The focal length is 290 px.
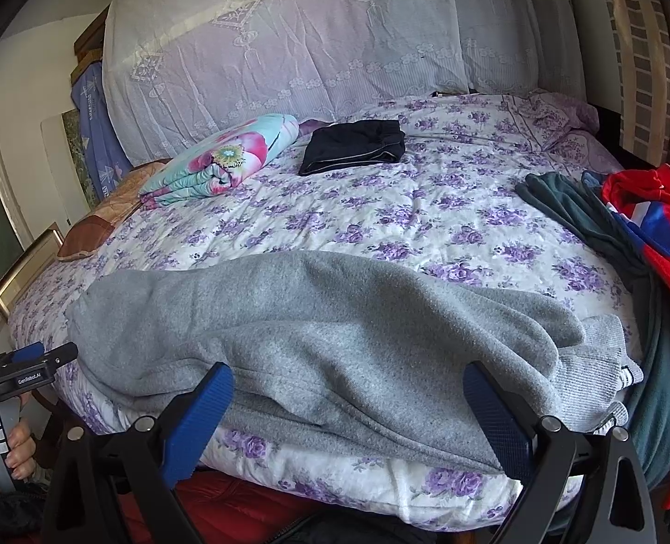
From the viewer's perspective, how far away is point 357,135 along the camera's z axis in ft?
2.28

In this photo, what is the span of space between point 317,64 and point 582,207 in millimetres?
873

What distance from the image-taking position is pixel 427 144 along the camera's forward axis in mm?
661

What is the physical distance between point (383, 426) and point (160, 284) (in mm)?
295

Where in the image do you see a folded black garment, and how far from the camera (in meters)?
(355, 146), 0.677 meters

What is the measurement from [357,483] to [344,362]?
89 mm

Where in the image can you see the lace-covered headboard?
(301, 51)

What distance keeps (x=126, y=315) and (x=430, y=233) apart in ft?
1.39

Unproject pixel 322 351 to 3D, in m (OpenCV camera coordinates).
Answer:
(-0.009, 0.053, 0.185)

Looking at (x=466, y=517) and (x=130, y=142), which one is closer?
(x=466, y=517)

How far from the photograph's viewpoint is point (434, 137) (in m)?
0.69

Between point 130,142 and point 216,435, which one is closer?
point 216,435

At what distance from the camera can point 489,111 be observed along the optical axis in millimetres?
647

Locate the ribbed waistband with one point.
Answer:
[598, 362]

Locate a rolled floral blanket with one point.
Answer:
(218,163)

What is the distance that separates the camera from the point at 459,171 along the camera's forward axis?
20.49 inches

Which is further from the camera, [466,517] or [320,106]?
[320,106]

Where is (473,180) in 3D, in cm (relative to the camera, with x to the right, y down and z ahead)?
(26.2, -17.8, 48.0)

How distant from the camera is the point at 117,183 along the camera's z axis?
4.042 ft

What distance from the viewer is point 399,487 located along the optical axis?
15.1cm

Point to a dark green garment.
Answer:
(594, 218)

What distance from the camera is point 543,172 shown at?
0.47m
